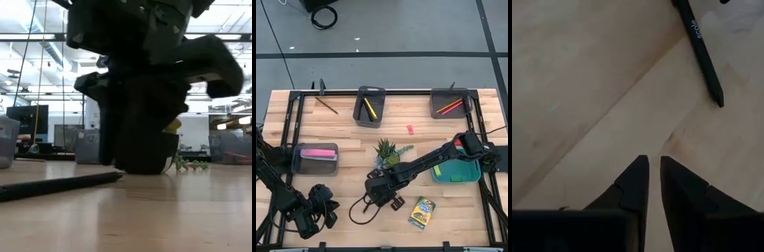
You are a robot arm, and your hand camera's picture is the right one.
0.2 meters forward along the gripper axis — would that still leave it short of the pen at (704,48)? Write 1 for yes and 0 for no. 0
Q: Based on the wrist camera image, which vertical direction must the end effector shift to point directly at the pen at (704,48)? Up.
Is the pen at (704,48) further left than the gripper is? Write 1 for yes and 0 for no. 0
